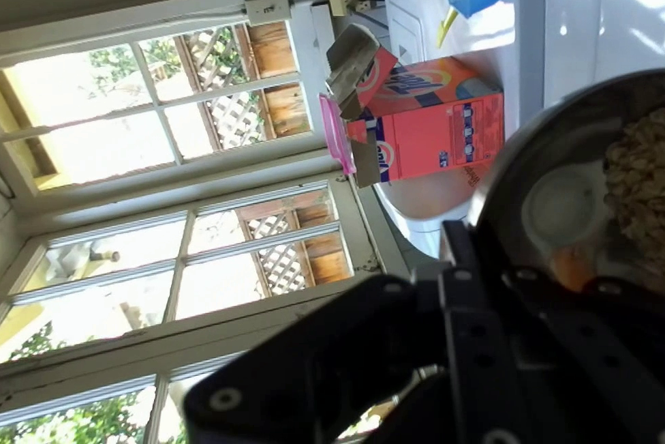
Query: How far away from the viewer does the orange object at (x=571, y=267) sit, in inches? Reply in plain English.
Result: The picture puts the orange object at (x=571, y=267) at a depth of 7.8 inches.
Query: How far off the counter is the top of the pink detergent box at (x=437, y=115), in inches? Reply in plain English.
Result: Measured up from the counter, the highest point of the pink detergent box at (x=437, y=115) is at 8.2 inches.
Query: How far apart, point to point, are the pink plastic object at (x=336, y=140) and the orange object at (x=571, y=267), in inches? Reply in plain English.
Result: The pink plastic object at (x=336, y=140) and the orange object at (x=571, y=267) are 21.8 inches apart.
